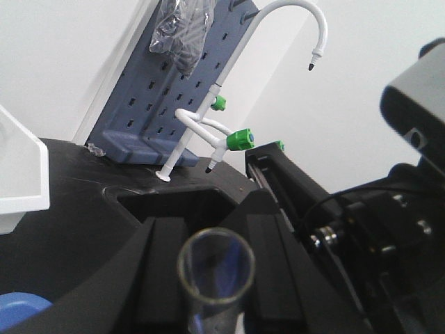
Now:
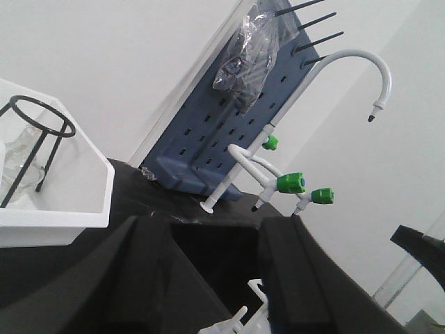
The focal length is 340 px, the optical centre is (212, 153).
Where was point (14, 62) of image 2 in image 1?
out of view
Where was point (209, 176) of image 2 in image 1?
[162, 145]
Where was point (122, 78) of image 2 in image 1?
[48, 49]
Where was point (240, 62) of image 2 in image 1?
[175, 21]
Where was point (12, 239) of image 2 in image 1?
out of view
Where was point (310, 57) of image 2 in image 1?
[249, 11]
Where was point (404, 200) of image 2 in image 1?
[351, 144]
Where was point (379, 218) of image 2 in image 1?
[331, 164]
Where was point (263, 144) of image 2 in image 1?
[211, 105]
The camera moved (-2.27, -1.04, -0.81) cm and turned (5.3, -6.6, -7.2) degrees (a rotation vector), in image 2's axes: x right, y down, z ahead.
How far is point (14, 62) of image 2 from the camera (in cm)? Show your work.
Same point in image 1: out of view, so can't triangulate
Depth ~ 52.6 cm
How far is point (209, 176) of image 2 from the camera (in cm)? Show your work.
Same point in image 1: (162, 145)
Lens distortion: small
With the camera's turn undone = (162, 145) rotated by (-5.3, 6.6, 7.2) degrees = (201, 173)
Parallax in x = 201 - 209 = -8 px, too small to triangulate
Depth ~ 100.4 cm
